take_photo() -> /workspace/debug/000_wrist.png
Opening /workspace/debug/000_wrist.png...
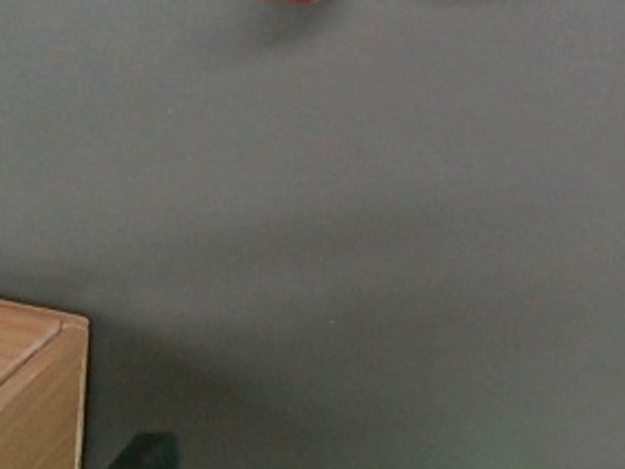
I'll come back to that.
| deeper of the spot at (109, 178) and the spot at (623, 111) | spot at (109, 178) |
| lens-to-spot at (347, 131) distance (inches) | 24 |
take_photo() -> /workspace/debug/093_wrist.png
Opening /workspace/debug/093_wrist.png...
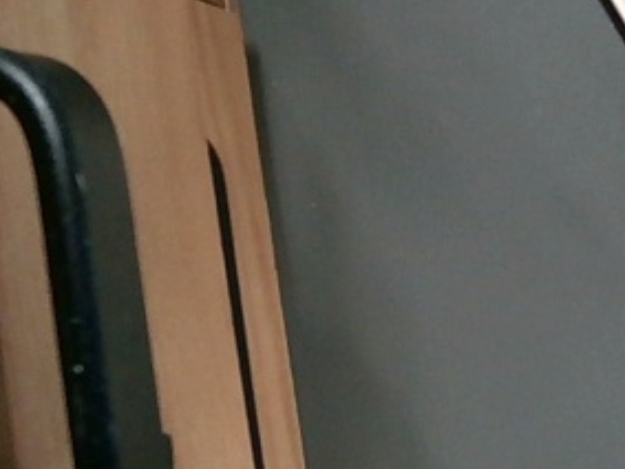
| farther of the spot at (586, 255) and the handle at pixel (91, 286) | spot at (586, 255) |
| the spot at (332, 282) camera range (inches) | 16 |
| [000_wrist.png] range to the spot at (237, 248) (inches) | 27 |
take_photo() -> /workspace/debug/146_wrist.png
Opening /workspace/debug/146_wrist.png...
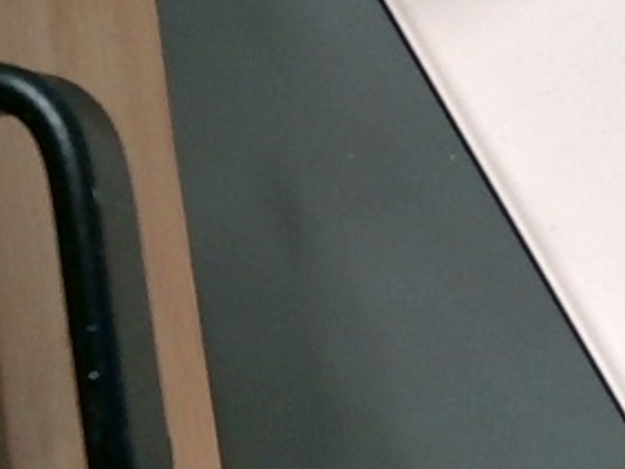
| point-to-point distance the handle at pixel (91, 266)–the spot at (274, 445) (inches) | 12 |
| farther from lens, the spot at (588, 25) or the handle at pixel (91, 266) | spot at (588, 25) |
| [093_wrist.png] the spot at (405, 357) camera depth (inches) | 16 |
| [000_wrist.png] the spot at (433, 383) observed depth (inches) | 27 |
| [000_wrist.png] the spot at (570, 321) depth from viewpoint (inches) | 25 |
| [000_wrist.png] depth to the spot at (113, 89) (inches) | 26 |
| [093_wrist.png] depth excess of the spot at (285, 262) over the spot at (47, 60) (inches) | 11 |
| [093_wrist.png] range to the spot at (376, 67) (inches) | 15 |
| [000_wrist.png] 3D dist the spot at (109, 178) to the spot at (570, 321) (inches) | 14 |
